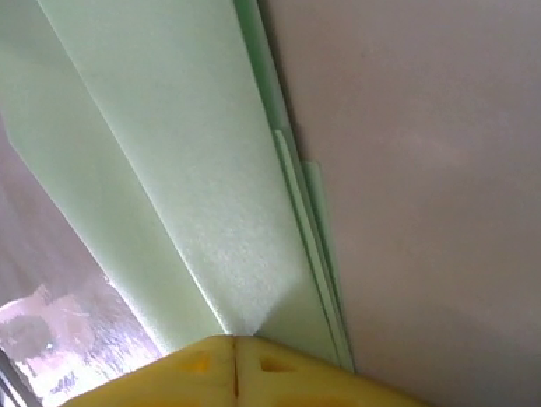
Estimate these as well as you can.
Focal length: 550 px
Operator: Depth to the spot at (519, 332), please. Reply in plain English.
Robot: The spot at (519, 332) has a depth from the camera of 2.3 in.
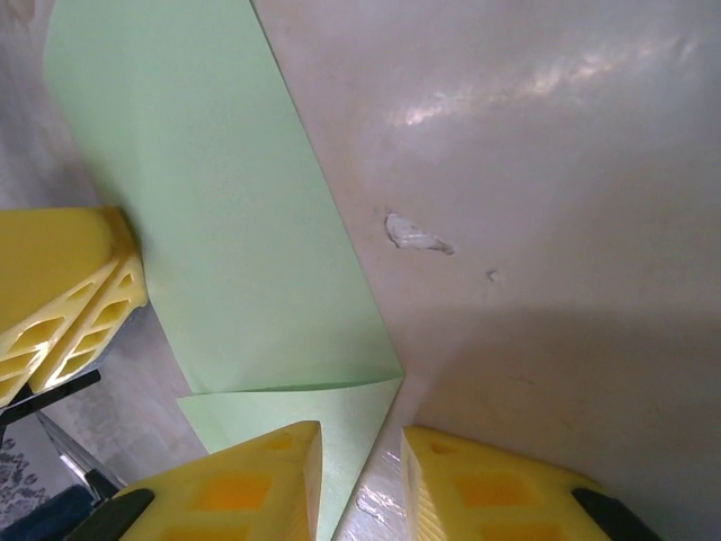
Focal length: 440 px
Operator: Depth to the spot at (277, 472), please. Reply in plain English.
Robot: The spot at (277, 472) has a depth from the camera of 2.7 in.
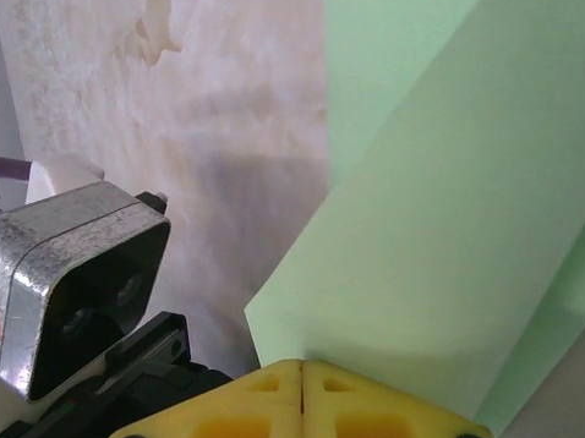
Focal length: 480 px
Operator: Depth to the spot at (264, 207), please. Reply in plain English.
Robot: The spot at (264, 207) has a depth from the camera of 5.8 in.
